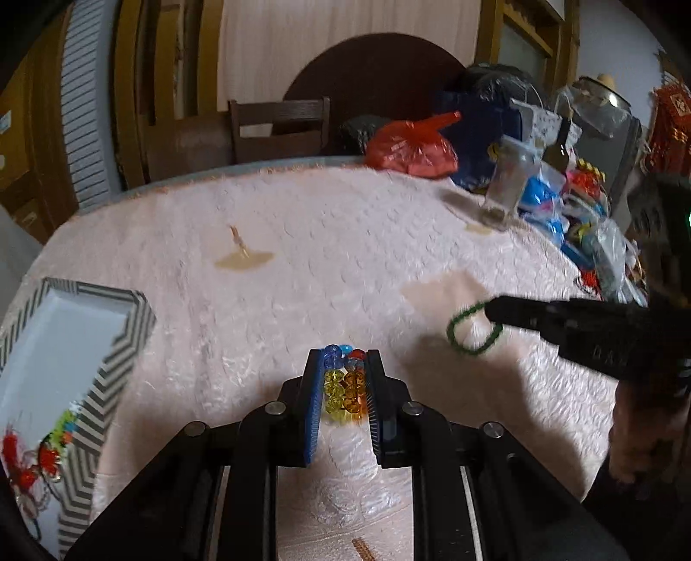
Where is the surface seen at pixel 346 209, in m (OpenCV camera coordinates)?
(0.001, -0.129, 0.413)

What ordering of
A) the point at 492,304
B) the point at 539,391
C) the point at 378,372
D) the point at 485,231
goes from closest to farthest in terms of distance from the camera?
the point at 378,372 < the point at 492,304 < the point at 539,391 < the point at 485,231

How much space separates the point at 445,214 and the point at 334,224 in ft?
0.705

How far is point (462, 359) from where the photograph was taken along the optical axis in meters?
0.219

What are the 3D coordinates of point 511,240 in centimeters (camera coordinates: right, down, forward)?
(30.2, -9.1, 41.3)

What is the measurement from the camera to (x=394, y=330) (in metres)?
0.239

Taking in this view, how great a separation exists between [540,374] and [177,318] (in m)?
0.365

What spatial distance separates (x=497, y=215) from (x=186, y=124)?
103.1 centimetres

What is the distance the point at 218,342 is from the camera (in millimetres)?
207

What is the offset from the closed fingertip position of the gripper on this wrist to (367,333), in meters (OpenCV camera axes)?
(0.019, 0.004, 0.104)

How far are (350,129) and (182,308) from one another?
31.76 inches

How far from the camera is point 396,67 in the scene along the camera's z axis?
0.914 m

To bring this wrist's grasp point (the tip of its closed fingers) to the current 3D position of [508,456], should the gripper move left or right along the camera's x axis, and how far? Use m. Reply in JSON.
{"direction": "right", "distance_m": 0.047}

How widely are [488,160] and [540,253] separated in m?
0.313

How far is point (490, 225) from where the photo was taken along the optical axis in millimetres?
439

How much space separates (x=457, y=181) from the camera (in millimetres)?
604

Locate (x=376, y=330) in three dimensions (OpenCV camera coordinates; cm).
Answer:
(2.8, 3.6, 23.8)

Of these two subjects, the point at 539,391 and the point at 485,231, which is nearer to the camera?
the point at 539,391

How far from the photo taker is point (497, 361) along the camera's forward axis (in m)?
0.218

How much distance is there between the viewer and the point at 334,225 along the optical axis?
0.371 meters

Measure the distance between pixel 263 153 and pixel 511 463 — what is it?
1.012 metres

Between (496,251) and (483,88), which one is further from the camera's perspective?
(483,88)

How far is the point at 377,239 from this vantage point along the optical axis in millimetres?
354

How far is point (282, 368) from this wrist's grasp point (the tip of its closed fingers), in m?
0.088

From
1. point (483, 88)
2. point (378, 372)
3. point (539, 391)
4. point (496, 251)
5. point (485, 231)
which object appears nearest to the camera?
point (378, 372)

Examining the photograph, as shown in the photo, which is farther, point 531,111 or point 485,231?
point 531,111

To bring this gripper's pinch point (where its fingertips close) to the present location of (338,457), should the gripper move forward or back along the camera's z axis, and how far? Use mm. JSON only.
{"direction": "forward", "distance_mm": 20}
